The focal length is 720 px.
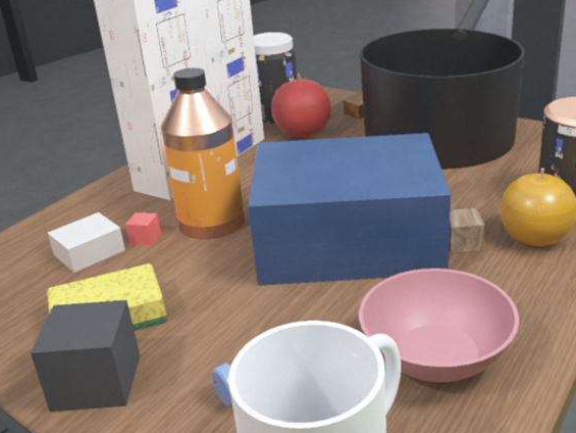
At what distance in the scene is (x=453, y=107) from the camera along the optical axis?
80.7 centimetres

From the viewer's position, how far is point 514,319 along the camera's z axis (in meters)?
0.532

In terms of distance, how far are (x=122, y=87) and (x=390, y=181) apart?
1.057 ft

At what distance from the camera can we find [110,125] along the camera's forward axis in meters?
2.887

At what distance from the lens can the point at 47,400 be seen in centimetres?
54.8

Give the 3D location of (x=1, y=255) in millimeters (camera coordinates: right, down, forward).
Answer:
(-289, 40, 758)

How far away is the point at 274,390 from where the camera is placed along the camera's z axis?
1.521 ft

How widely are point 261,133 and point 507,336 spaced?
510mm

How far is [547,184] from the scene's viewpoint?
0.658m

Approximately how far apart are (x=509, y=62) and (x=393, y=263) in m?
0.394

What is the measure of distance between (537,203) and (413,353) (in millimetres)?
197

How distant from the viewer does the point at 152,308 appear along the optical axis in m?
0.624

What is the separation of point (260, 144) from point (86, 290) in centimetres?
22.5

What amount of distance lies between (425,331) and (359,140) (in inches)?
9.01

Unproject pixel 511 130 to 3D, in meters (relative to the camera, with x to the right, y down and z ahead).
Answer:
(0.272, -0.105, 0.862)

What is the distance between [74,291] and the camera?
2.099 ft

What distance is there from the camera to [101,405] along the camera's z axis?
1.806 ft

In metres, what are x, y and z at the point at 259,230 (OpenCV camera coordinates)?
(-0.025, 0.012, 0.641)
